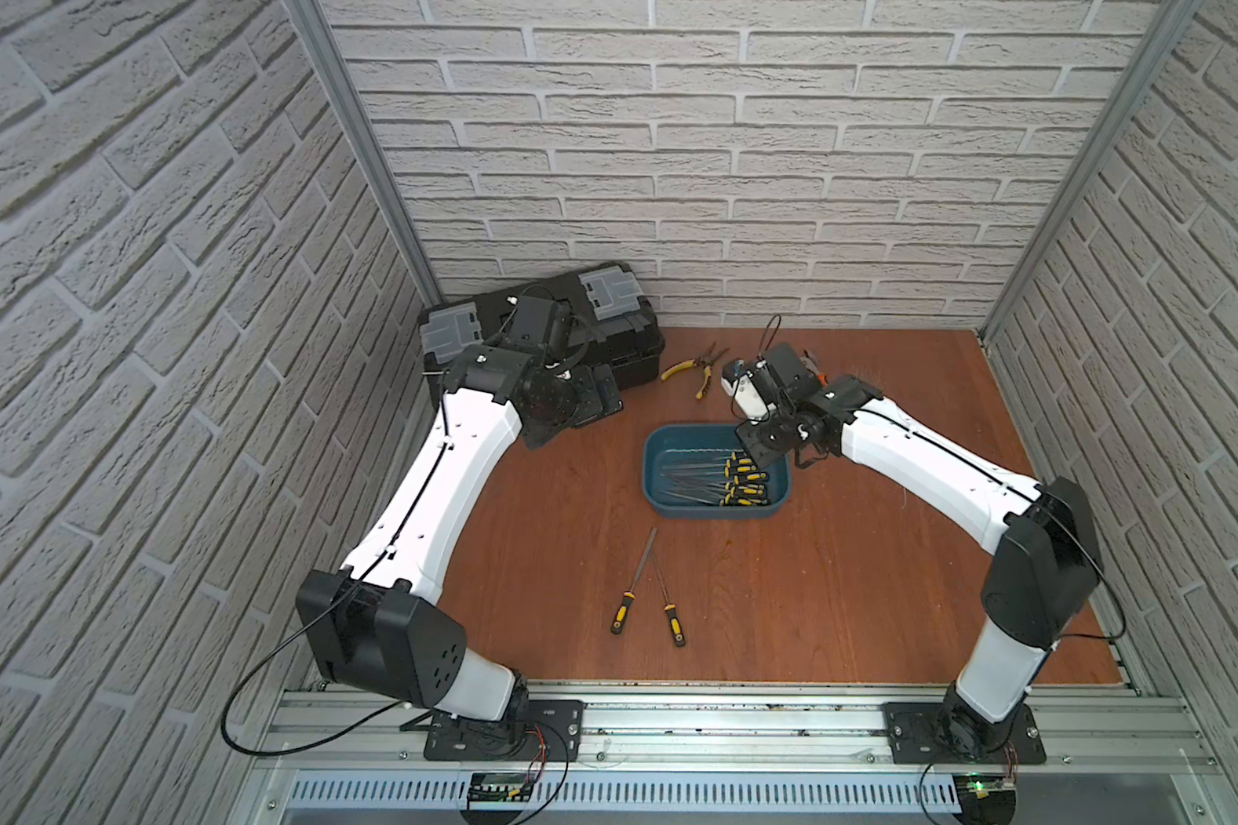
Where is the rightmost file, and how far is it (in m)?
(737, 483), 0.981 m
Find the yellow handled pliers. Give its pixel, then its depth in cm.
(707, 358), 116.9 cm
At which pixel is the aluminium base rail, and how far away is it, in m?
(671, 751), 0.744 m
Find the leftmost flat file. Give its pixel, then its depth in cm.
(620, 619), 83.8 cm
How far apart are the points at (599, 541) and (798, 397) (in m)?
0.45
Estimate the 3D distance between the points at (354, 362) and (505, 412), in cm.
56.9
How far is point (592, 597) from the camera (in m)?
0.87
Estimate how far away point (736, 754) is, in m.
0.74
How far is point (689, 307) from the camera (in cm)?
123.3
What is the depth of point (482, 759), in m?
0.73
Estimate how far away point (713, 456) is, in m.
1.03
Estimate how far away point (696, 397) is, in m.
1.11
